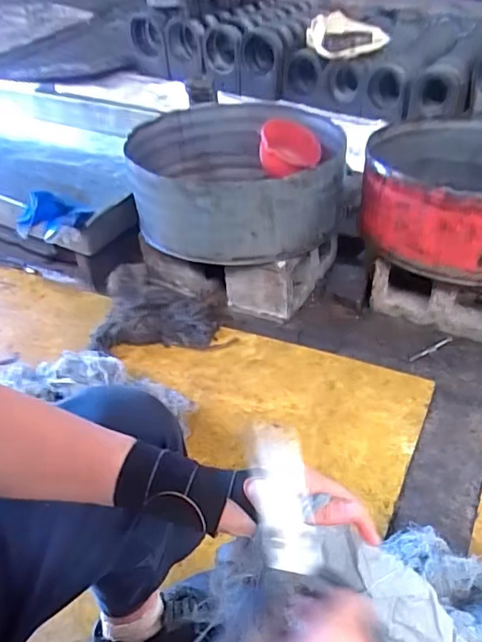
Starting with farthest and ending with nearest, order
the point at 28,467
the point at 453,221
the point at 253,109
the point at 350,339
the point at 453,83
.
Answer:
1. the point at 453,83
2. the point at 253,109
3. the point at 350,339
4. the point at 453,221
5. the point at 28,467

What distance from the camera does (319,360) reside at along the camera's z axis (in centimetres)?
121.5

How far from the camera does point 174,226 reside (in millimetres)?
1300

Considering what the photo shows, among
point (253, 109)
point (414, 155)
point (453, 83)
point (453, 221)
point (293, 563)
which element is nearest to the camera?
point (293, 563)

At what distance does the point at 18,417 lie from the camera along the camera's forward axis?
0.368 metres

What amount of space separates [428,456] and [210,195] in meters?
0.738

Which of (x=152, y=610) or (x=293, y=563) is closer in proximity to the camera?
(x=293, y=563)

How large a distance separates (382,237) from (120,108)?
1.255 metres

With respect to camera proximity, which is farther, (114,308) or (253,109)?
(253,109)

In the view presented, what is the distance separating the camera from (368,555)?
0.390 meters

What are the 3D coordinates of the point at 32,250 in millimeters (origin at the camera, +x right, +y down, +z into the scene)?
(-606, -188, 1660)

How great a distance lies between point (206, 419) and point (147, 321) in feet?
1.058

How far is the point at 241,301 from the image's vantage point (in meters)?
1.395

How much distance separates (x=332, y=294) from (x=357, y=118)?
1468mm

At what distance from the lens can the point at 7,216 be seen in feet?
5.154

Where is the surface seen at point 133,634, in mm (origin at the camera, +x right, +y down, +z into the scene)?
(-150, 432, 647)

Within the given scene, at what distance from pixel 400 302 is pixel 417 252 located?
0.645 ft

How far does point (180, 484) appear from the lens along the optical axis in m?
0.383

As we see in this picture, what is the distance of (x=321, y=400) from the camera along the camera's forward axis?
1123 mm

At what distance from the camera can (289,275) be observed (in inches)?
51.42

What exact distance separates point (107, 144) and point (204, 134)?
0.688 meters

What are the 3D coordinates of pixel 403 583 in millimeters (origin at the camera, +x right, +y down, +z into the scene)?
(149, 242, 413)
